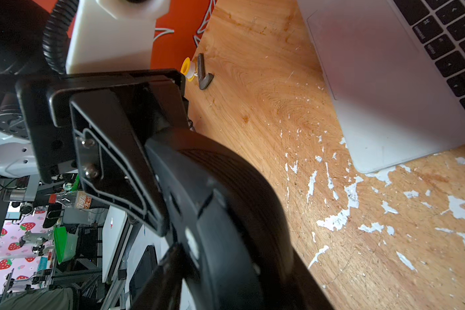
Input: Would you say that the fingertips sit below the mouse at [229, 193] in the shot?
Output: Yes.
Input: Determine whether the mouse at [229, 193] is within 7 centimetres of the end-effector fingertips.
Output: Yes.
